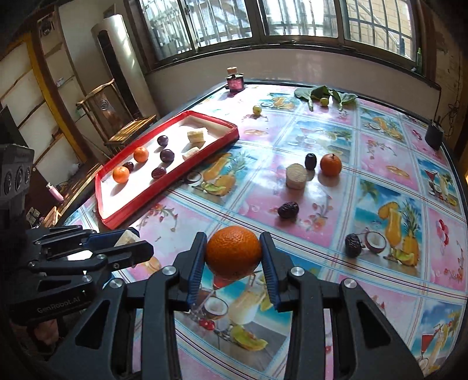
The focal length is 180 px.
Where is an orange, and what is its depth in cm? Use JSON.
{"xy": [233, 255], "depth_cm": 9.7}
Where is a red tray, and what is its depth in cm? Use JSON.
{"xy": [117, 199], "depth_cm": 29.5}
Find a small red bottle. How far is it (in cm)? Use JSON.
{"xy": [234, 79], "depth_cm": 50.6}
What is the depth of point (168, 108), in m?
1.780
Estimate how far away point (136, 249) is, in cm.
13.1
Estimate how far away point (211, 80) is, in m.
1.306
